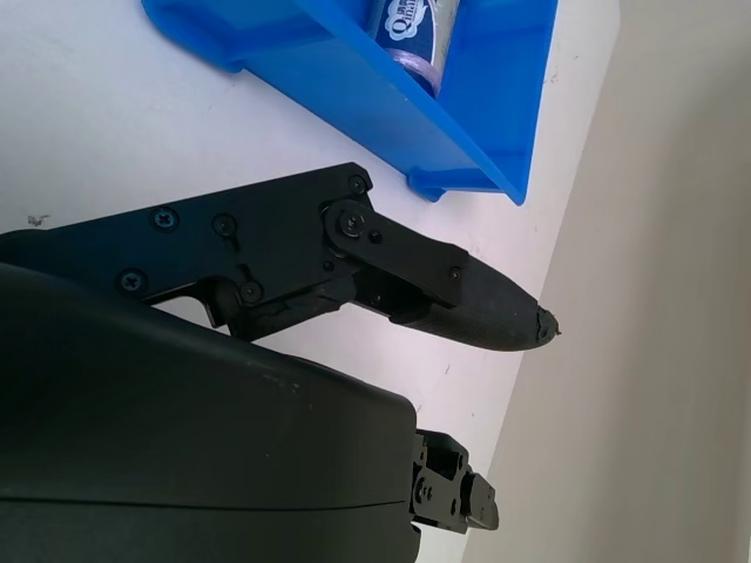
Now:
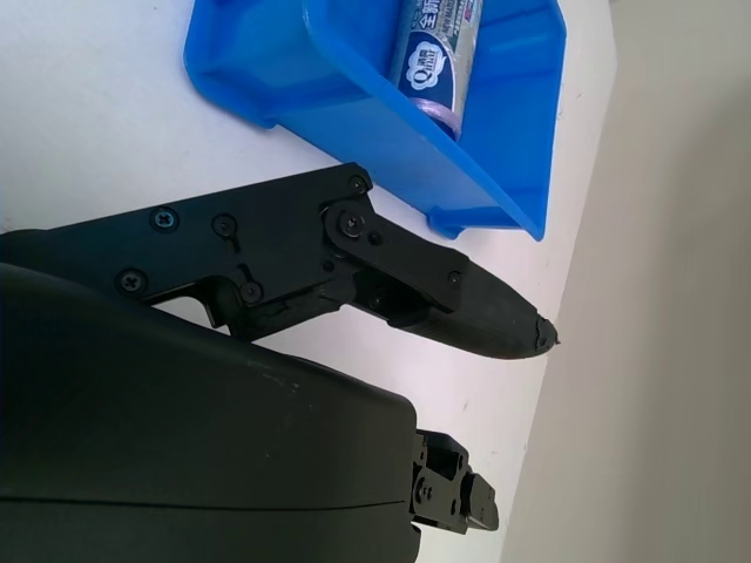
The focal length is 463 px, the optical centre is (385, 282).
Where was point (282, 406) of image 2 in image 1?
on the gripper
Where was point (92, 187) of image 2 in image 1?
[37, 150]
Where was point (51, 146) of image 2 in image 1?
out of view
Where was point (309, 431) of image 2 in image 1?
on the gripper
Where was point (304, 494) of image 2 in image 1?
on the gripper
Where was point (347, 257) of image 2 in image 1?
on the gripper
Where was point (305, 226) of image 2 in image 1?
on the gripper
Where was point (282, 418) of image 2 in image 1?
on the gripper
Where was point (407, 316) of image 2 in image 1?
on the gripper
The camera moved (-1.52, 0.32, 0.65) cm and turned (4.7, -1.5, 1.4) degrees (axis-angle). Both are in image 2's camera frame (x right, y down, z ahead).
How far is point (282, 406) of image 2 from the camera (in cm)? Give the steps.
Match in image 1: it moves with the camera, so can't triangulate
Depth by eye ≈ 6.8 cm
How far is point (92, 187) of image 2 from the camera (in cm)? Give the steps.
Match in image 1: (37, 150)
Lens distortion: small
Corrected for the turn = (37, 150) rotated by (-4.7, 1.5, -1.4) degrees = (59, 200)
Shift in x = 59 - 92 = -33 px
Pixels from centre = 59 - 385 = -326 px
Depth = (focal length × move right - pixels from centre × move ahead) / shift = (463 × (-1.52) - (-326) × 0.65) / (-33) = (-703.76 - (-211.9)) / (-33) = -491.86 / (-33) = 14.9 cm
